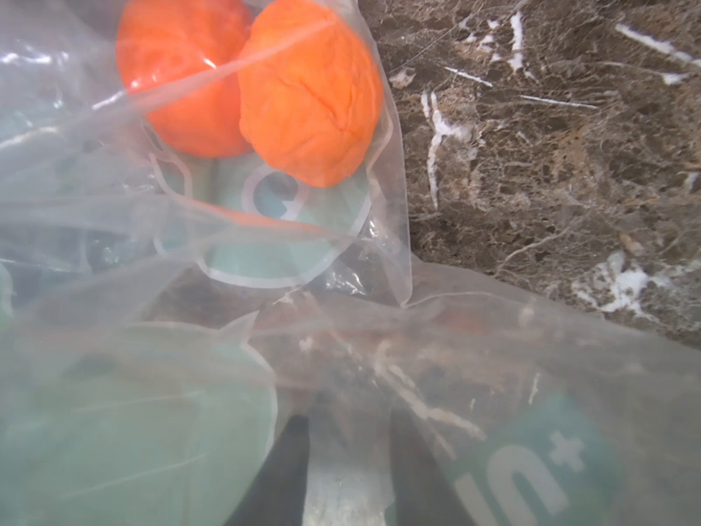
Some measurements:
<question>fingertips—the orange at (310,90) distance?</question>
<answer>11.5 centimeters</answer>
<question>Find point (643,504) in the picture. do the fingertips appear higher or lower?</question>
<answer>higher</answer>
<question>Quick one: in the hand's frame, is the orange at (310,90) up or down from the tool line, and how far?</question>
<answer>up 9.2 centimeters</answer>
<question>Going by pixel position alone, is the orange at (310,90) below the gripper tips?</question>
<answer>no</answer>
